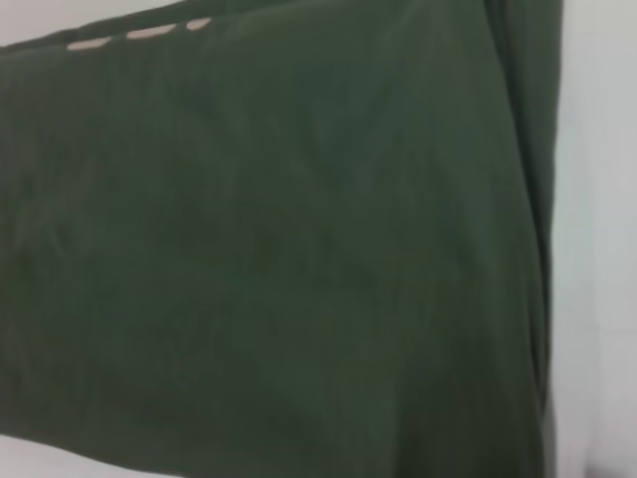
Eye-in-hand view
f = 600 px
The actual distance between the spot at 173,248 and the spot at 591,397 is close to 19.8 cm.
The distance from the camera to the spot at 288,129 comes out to 28.6 cm.
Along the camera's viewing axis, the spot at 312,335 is 25.8 cm out.
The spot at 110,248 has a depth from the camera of 31.9 cm.
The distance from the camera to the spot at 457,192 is 24.5 cm.
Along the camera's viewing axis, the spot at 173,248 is 30.2 cm out.
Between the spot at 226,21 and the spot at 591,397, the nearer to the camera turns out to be the spot at 591,397.
